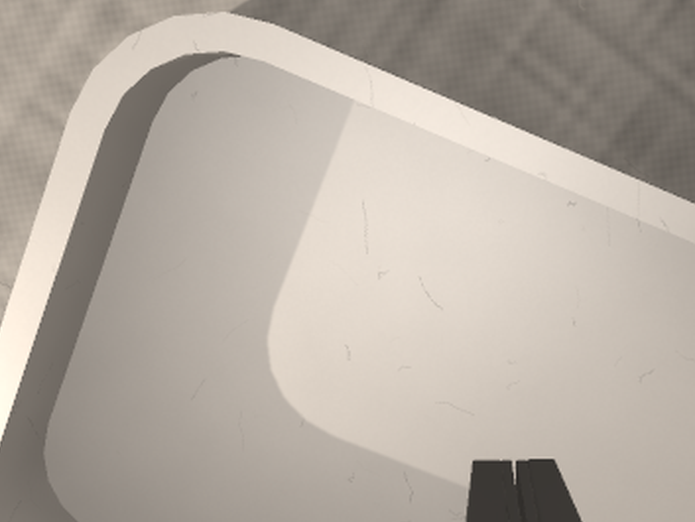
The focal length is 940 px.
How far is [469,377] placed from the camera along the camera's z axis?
0.633ft

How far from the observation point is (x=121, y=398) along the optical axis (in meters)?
0.20

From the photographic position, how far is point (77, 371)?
0.20 m

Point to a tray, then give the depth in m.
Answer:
(436, 316), 0.191 m

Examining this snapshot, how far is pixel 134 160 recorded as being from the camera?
0.19m

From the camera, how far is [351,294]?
0.19m

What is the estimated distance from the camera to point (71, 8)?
189mm

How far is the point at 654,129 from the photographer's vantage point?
183mm
